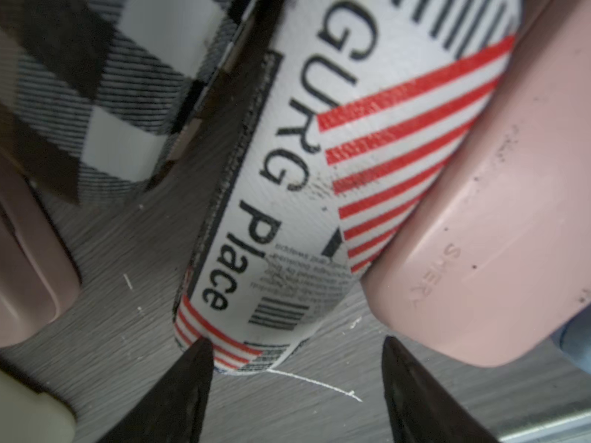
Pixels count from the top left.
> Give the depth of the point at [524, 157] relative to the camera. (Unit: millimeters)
about 63 millimeters
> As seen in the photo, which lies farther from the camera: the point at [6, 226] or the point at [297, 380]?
the point at [297, 380]
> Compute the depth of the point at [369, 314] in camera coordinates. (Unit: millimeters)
about 128 millimeters
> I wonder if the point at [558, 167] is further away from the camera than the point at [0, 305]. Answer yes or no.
no
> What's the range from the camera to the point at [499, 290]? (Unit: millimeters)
about 79 millimeters
